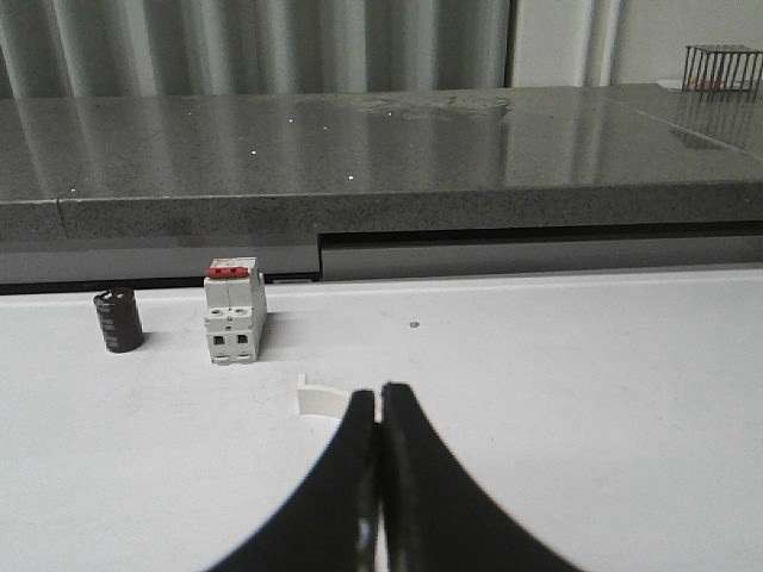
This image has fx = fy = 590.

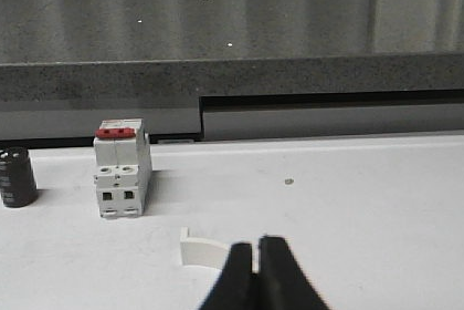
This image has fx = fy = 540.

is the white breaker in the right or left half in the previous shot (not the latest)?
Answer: Left.
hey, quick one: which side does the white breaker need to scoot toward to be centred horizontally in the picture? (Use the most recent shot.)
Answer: Right.
